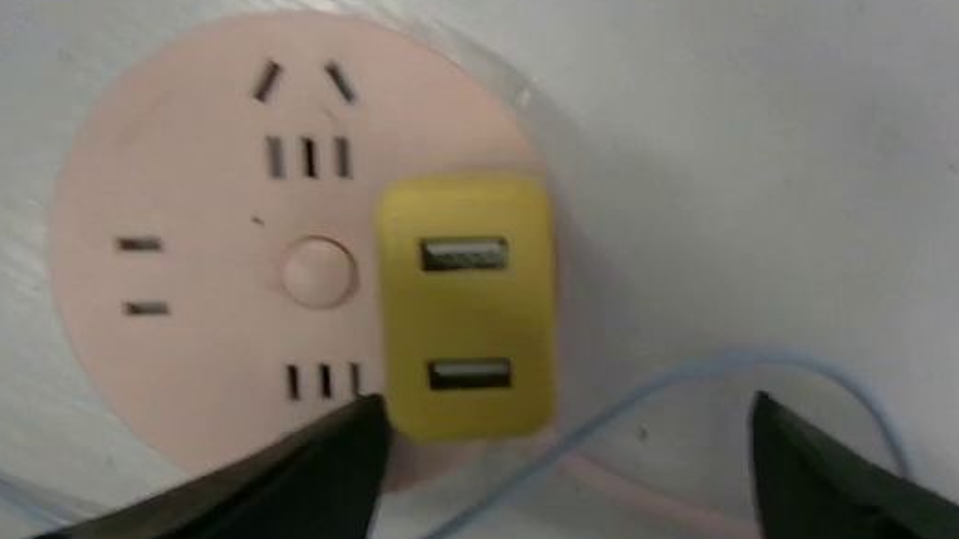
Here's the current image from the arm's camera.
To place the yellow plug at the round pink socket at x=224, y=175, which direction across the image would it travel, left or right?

Left.

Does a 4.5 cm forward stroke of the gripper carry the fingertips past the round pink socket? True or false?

True.

